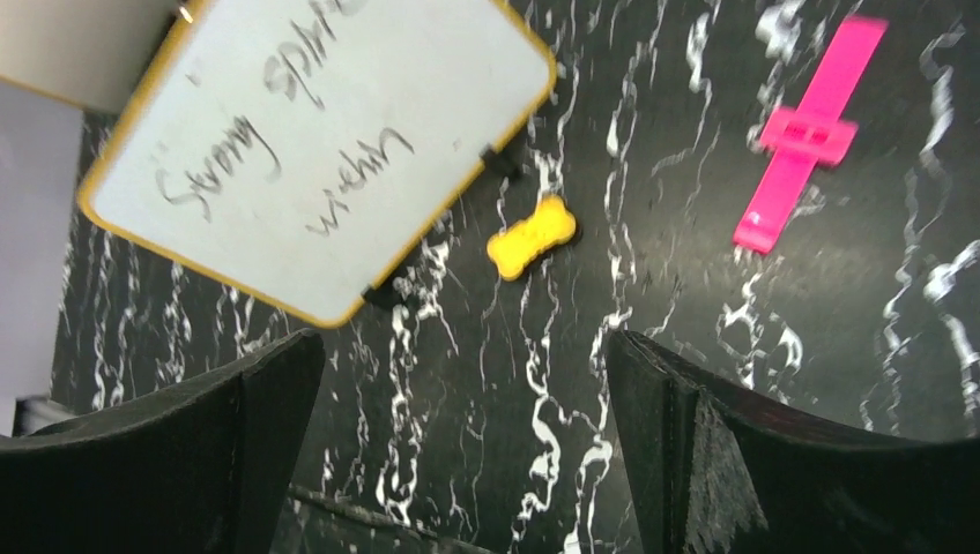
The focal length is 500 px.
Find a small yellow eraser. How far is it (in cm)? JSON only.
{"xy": [542, 231], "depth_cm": 38.0}
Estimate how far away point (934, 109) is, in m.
0.30
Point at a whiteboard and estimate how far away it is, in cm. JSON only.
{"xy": [318, 112], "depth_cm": 34.4}
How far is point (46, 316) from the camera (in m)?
0.70
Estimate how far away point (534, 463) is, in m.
0.39
